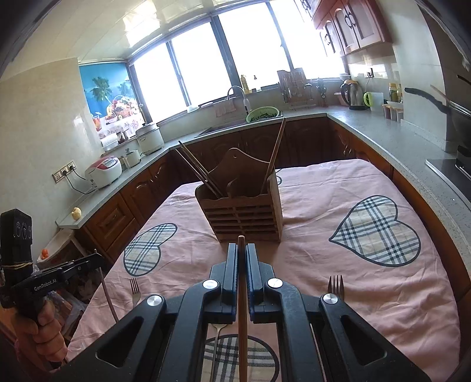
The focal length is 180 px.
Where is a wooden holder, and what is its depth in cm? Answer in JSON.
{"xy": [255, 217], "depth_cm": 33.7}
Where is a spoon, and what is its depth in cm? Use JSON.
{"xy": [218, 328], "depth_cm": 23.3}
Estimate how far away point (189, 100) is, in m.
2.00
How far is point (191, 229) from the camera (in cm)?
48.2
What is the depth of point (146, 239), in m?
0.49
